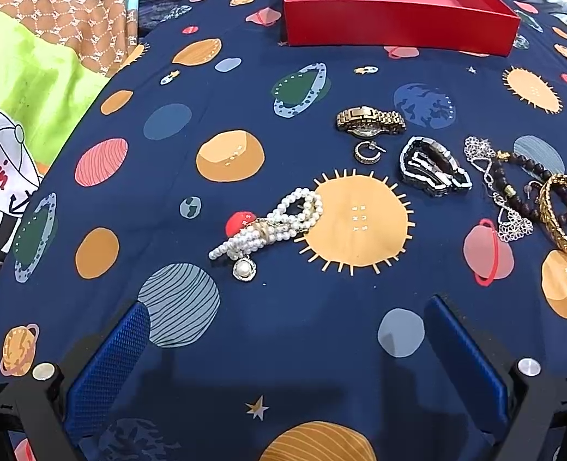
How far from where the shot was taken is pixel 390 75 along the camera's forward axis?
0.251m

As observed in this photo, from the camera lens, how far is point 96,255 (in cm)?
18.8

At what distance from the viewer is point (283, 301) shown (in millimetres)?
167

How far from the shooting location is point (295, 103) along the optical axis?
24.0 centimetres

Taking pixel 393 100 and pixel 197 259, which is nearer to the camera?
pixel 197 259

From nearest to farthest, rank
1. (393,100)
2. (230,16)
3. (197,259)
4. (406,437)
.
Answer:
(406,437)
(197,259)
(393,100)
(230,16)

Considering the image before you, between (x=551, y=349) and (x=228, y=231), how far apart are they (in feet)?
0.657

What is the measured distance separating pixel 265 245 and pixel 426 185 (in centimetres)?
10.3

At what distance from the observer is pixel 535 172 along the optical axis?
0.192m

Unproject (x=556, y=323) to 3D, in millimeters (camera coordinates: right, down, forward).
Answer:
(157, 58, 141)

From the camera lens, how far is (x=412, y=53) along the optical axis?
0.266m

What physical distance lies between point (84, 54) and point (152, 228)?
31.4 centimetres

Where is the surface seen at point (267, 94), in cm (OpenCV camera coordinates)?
(-1.2, -10.7, 24.9)

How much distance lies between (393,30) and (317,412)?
30.7 cm

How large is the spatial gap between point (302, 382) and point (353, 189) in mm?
114

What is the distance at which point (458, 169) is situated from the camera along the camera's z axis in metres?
0.184

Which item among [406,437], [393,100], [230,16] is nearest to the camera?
[406,437]

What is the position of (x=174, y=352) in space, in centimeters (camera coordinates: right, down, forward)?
(-5.5, 6.3, 15.7)

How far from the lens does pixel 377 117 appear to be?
0.214m

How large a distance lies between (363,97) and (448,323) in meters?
0.196

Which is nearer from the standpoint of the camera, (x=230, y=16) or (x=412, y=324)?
(x=412, y=324)

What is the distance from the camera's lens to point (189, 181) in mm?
211

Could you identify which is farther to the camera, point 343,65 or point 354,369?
point 343,65
